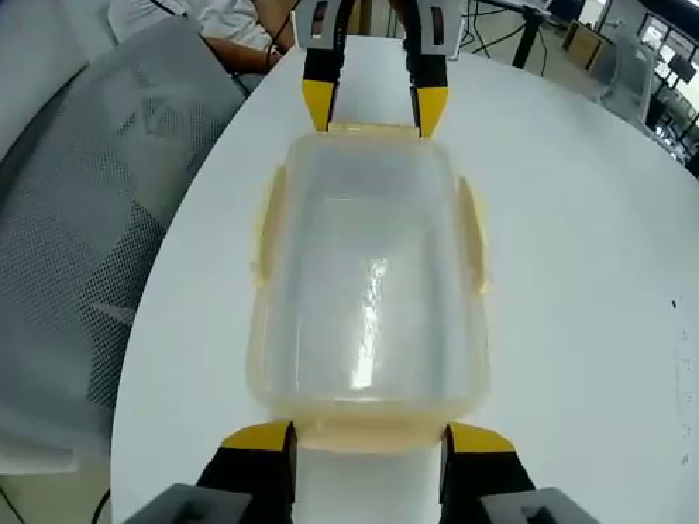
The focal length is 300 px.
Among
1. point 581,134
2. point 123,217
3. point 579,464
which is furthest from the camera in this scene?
point 581,134

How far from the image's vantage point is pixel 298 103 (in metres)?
0.328

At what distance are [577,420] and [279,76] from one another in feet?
1.751

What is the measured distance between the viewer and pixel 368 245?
0.206m

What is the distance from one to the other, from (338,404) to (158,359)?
142 mm

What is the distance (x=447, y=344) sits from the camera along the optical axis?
0.187m

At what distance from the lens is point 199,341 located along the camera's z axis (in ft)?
0.628

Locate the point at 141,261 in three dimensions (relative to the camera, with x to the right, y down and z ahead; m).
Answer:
(-0.208, -0.004, 0.246)

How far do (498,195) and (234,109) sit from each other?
1.112 feet

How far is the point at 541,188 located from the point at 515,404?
0.230 meters

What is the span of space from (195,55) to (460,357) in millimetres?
427

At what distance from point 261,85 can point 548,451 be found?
523mm

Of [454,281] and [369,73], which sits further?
[369,73]

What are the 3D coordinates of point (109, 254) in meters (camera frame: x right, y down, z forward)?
(-0.227, -0.011, 0.214)

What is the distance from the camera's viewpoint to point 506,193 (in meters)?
0.262

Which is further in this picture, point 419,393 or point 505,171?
point 505,171

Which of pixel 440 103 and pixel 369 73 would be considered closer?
pixel 440 103

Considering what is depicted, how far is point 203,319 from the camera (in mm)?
200

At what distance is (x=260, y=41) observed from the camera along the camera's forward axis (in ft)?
2.196

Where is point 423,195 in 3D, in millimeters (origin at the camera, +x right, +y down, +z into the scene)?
(57, -53, 223)

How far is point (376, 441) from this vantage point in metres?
0.103

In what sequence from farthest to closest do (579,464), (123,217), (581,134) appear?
(581,134) > (123,217) > (579,464)

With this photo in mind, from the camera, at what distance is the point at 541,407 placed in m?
0.167
